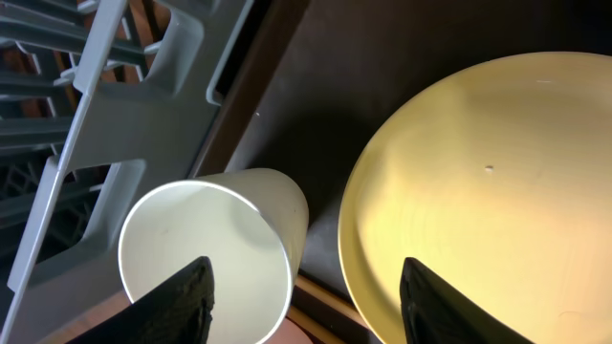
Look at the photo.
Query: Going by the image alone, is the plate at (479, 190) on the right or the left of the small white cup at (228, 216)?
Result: right
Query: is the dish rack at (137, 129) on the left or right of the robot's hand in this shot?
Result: left
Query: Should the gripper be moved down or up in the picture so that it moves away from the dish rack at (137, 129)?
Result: down
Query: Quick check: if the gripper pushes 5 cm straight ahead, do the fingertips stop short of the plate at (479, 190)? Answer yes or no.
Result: yes
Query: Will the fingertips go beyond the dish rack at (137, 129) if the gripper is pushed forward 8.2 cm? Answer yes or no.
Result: yes
